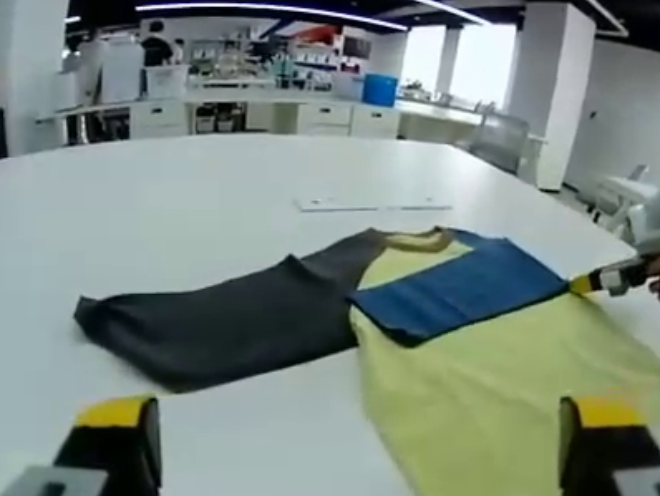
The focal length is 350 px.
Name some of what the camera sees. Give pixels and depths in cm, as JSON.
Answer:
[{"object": "dark grey sleeve", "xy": [226, 327], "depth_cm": 29.5}, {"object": "white table", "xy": [60, 231], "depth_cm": 42.3}]

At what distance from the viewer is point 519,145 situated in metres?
2.524

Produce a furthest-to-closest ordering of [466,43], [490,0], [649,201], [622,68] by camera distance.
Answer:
[466,43]
[490,0]
[622,68]
[649,201]

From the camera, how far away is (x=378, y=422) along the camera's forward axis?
23.0 centimetres

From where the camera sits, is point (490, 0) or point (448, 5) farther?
point (448, 5)

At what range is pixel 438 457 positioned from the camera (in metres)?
0.203

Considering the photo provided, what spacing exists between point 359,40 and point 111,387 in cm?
576.8

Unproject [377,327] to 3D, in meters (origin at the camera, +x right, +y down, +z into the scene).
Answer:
(0.044, 0.074, 0.319)

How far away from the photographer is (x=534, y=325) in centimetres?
34.0

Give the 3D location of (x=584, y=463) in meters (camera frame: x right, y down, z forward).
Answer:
(0.060, 0.052, 0.056)

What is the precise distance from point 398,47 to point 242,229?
736.5 centimetres

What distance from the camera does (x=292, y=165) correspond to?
2.567ft

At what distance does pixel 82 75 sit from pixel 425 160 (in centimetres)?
233.8

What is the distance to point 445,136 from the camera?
3.179 m

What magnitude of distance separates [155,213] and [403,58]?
7.215m

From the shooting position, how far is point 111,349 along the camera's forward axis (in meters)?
0.256

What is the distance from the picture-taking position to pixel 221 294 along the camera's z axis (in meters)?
0.336

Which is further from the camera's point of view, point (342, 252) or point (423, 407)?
point (342, 252)
